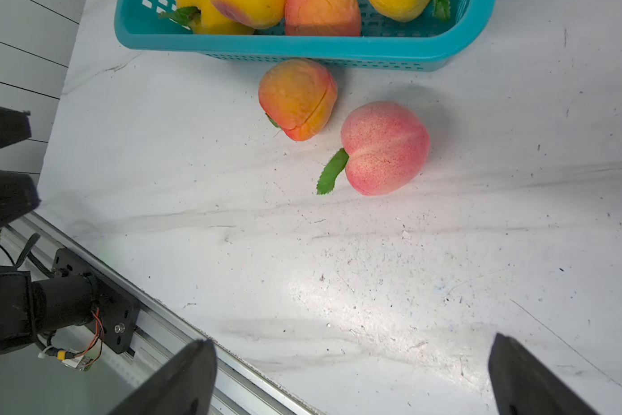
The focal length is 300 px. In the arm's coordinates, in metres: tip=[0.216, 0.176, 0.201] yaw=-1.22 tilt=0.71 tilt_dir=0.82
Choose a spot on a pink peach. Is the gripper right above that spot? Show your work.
Pink peach: pixel (383, 147)
Going straight down, the gripper lands at: (429, 279)
Error right in the picture ~ -0.022 m
Error up in the picture ~ 0.097 m
Picture right, in the arm's axes = (cos(yaw), sin(yaw)) = (cos(-1.22), sin(-1.22)) = (0.344, -0.939)
Picture up, in the arm's axes = (-sin(yaw), cos(yaw)) = (0.939, 0.344)
Move = error right * picture right + error up * picture up = -0.022 * (0.344, -0.939) + 0.097 * (0.939, 0.344) = (0.084, 0.054) m
Target = tip + move = (0.216, 0.176) + (0.084, 0.054) = (0.300, 0.230) m
Distance to move = sqrt(0.084**2 + 0.054**2) = 0.100 m
Lined up (within 0.02 m)? 0.100 >= 0.02, so no
